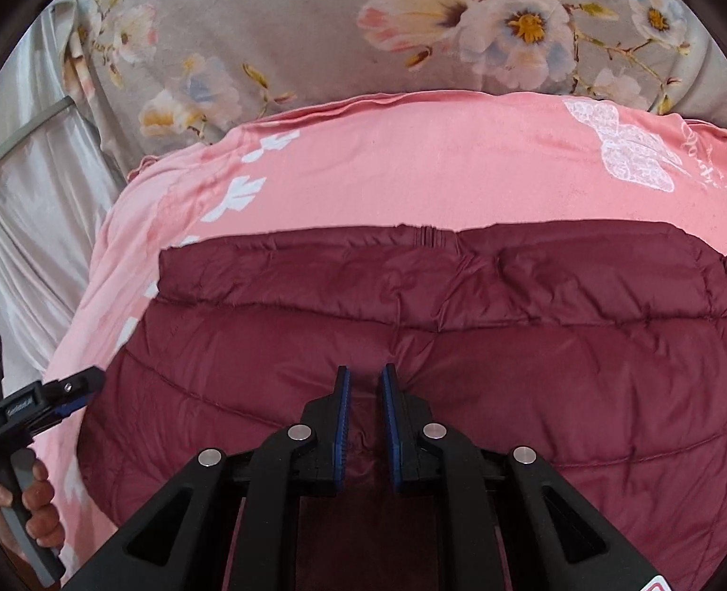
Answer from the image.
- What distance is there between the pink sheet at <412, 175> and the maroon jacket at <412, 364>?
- I'd say 23.7 centimeters.
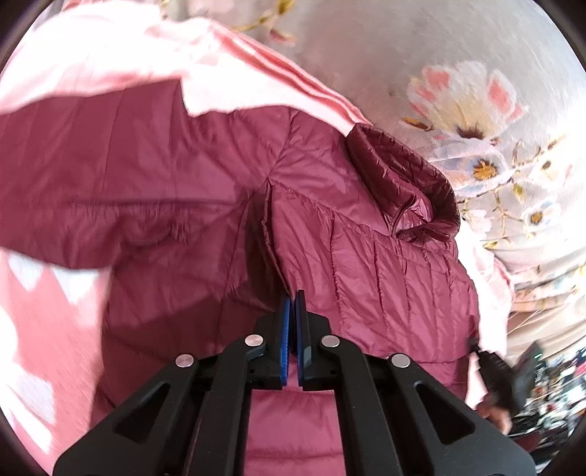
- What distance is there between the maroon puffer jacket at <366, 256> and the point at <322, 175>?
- I'd say 10.0 centimeters.
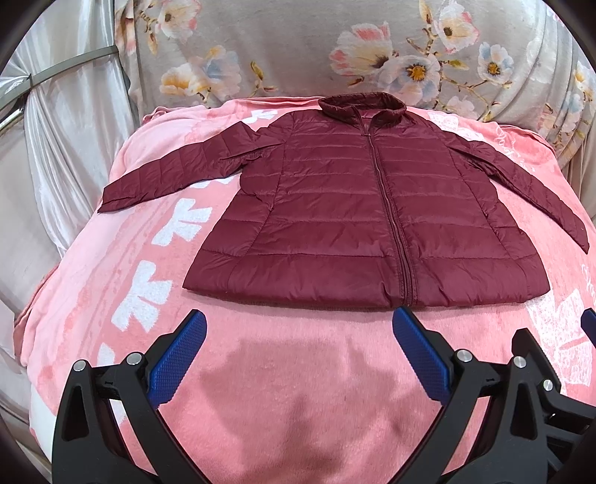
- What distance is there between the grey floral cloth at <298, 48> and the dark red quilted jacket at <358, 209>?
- I'd say 50.6 centimeters.
